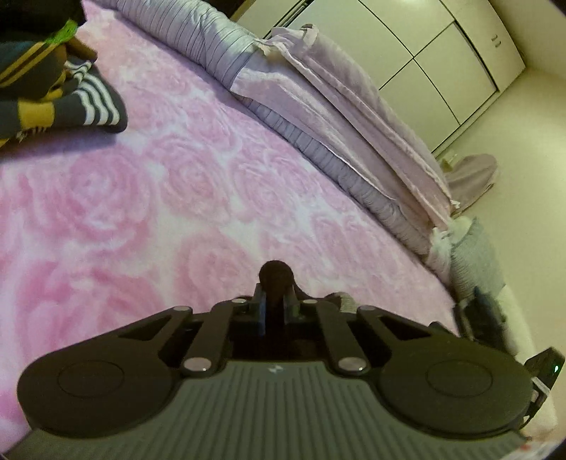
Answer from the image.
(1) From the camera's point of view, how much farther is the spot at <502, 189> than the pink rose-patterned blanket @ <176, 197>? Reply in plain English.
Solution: That's about 1128 mm.
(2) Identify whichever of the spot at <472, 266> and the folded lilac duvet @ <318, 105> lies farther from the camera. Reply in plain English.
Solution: The spot at <472, 266> lies farther out.
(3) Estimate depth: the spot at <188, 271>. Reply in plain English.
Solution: Roughly 191 mm from the viewpoint.
